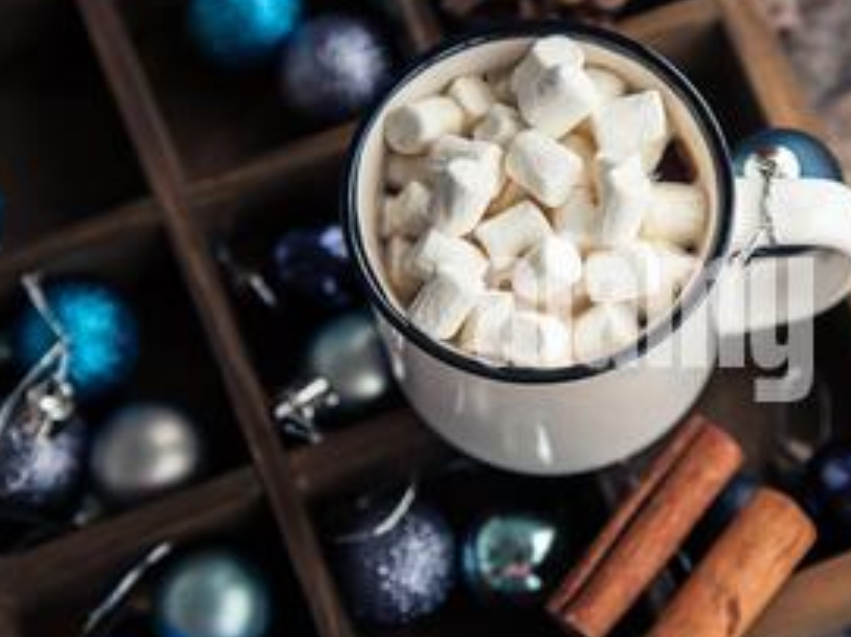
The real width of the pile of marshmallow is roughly eight centimetres.
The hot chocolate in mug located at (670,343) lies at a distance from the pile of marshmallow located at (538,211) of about five centimetres.
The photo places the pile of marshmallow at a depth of seventy-three centimetres.
